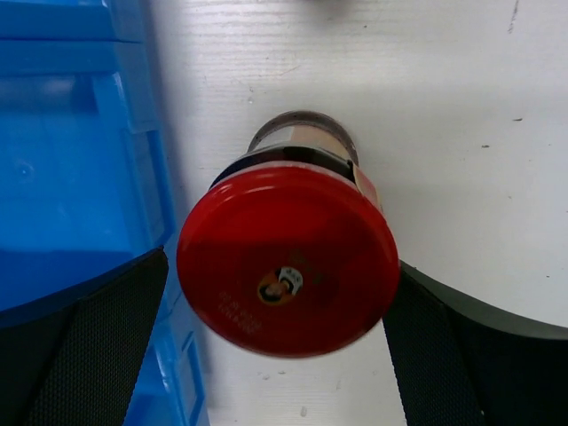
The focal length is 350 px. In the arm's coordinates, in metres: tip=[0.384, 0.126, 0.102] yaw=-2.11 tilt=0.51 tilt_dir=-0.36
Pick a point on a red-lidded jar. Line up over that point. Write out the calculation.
Red-lidded jar: pixel (288, 270)
Where the gripper would land: (269, 257)
Offset right in the picture ≈ 0.012 m
Offset up in the picture ≈ 0.020 m (as if seen from straight overhead; perspective puts the point's pixel below the landing spot)
Picture right, in the arm's axes = (cos(yaw), sin(yaw)) = (cos(-2.11), sin(-2.11)) = (-0.513, -0.858)
Picture up, in the arm's axes = (-sin(yaw), cos(yaw)) = (0.858, -0.513)
Move = offset right × picture right + offset up × picture up = 0.012 × (-0.513, -0.858) + 0.020 × (0.858, -0.513) = (0.011, -0.021) m
Goal = tip + move = (0.384, 0.126) + (0.011, -0.021) = (0.395, 0.105) m
Distance to move = √(0.011² + (-0.021)²) = 0.024 m
Lined up before moving (within 0.02 m)? 0.024 ≥ 0.02, so no
